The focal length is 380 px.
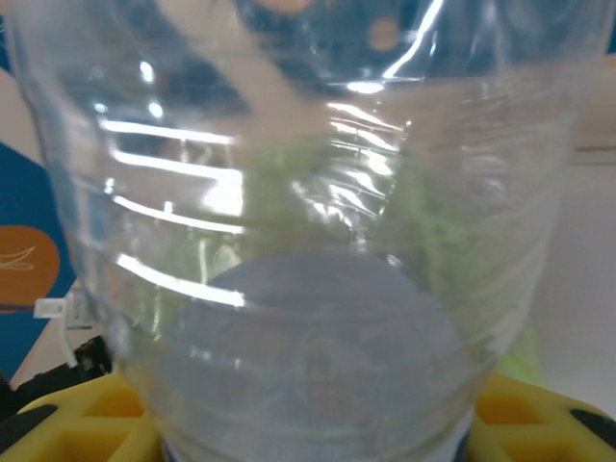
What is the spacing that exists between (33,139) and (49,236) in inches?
7.20

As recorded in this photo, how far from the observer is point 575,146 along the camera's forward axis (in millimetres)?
469

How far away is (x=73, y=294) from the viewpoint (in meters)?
0.394

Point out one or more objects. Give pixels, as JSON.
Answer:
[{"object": "clear bottle", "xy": [308, 241]}]

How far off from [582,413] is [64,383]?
0.431 meters

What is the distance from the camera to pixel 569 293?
0.395 meters

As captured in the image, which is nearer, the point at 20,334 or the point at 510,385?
the point at 510,385

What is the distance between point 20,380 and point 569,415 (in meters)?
0.908

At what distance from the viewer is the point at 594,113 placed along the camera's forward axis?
426 mm

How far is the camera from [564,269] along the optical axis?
0.409 m

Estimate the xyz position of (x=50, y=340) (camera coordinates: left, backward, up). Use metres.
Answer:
(0.506, -0.740, -0.216)

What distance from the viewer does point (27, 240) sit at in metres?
0.696

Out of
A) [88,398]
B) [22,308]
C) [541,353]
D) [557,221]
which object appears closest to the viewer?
[88,398]

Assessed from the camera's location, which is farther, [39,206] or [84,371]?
[39,206]

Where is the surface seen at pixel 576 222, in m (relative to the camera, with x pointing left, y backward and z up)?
(-0.307, -0.426, 0.009)

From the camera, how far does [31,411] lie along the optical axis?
62mm

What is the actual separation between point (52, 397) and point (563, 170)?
549 mm

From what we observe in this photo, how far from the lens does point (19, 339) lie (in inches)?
27.61
